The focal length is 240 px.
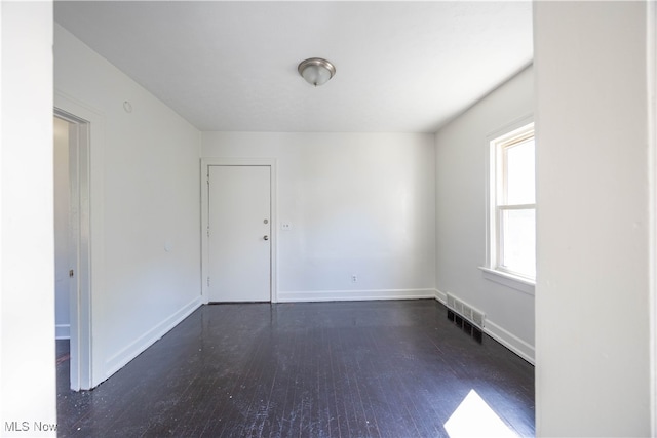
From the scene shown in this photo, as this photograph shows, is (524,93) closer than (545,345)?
No

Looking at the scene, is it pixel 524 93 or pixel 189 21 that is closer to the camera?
pixel 189 21

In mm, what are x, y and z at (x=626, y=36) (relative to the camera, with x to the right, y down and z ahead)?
(418, -256, 332)

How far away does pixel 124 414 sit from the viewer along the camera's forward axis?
4.88 ft

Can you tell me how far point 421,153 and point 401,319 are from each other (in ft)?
7.50

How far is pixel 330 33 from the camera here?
1.53 m

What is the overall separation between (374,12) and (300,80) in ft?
2.73

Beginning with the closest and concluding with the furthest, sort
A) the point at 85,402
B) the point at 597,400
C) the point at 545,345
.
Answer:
the point at 597,400, the point at 545,345, the point at 85,402

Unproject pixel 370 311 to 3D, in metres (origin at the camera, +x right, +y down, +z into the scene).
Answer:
(0.53, 1.18, 3.03)

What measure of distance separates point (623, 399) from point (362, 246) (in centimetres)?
310

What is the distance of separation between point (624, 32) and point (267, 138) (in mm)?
3354

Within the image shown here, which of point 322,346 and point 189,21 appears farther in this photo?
point 322,346

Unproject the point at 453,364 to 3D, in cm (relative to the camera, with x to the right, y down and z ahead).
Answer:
(102, 120, 195)

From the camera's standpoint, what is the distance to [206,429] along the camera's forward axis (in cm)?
138

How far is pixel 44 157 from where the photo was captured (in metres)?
0.49

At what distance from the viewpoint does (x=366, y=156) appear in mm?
3393

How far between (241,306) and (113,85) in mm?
2676

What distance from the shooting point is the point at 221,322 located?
275 centimetres

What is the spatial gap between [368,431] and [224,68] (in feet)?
8.81

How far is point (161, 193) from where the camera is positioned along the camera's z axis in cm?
246

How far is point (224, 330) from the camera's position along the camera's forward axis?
2.56m

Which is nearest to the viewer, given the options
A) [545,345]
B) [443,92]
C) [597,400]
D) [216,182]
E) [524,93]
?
[597,400]

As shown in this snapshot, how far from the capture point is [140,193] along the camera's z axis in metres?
2.16
